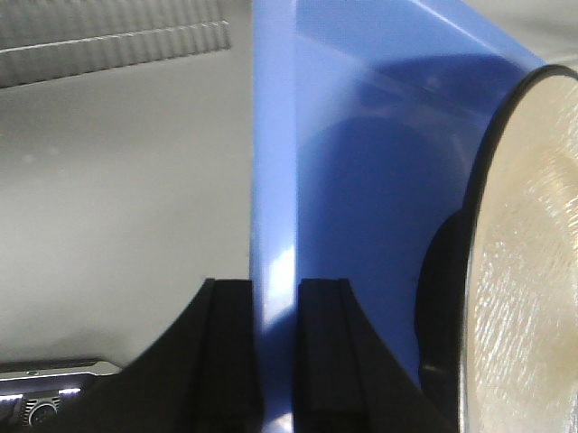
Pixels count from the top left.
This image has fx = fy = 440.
Along the viewing direction, how far away is the disk at pixel x=529, y=271 (mm)? Leave out the unit. 223
Measure the tray at pixel x=362, y=134 to the disk at pixel x=529, y=271, straight line. [mm] Leave out the unit. 109
What is the direct line distance between the spot at pixel x=188, y=54 and the spot at pixel x=135, y=208 (mm)? Leave out the unit. 420
The tray at pixel x=362, y=134 — depth (mm)? Leave out the unit. 206
Would you say the spot at pixel x=88, y=149 or the spot at pixel x=397, y=274 is farther from the camera? spot at pixel x=88, y=149
